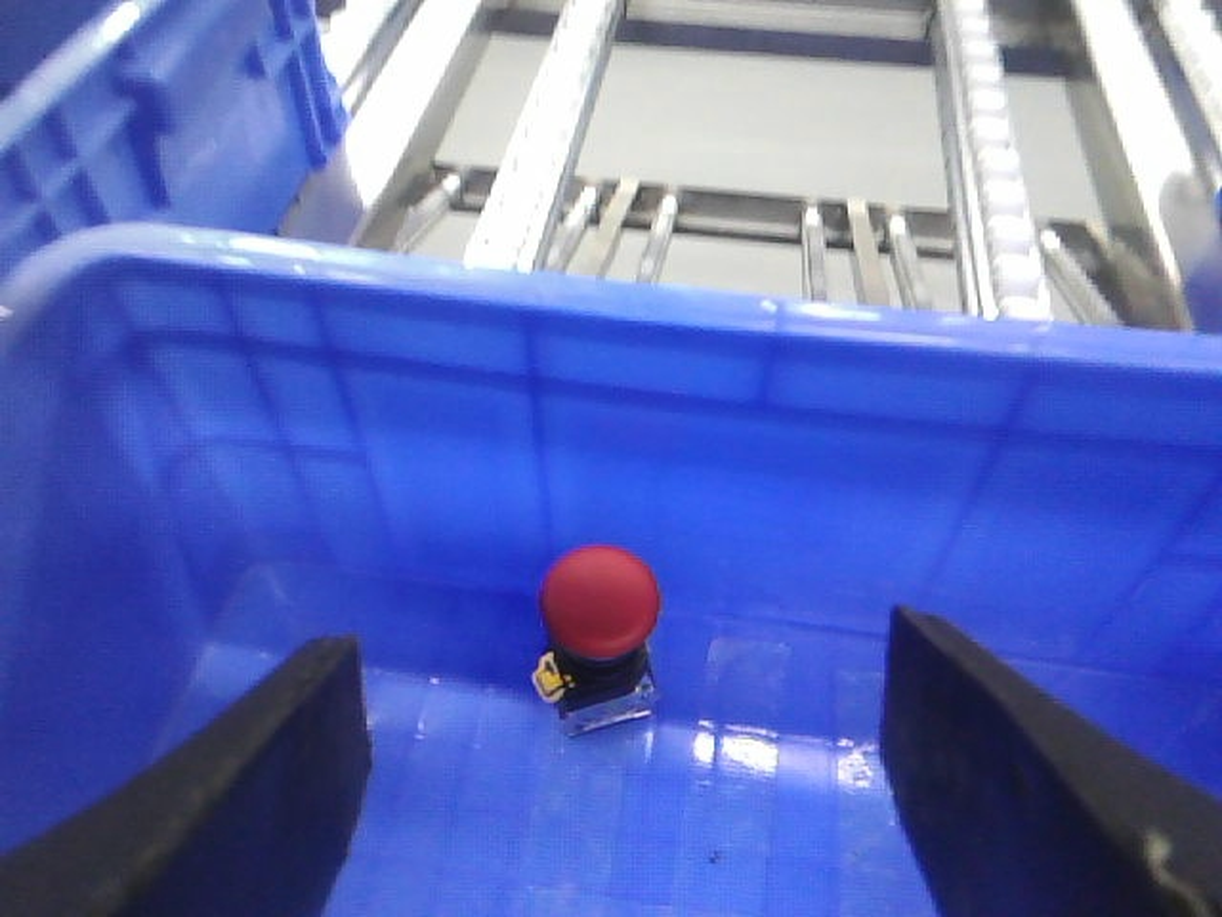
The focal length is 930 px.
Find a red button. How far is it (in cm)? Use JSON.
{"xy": [600, 600], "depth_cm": 29.1}
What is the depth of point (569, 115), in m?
0.641
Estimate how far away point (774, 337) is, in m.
0.251
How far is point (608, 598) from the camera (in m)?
0.291
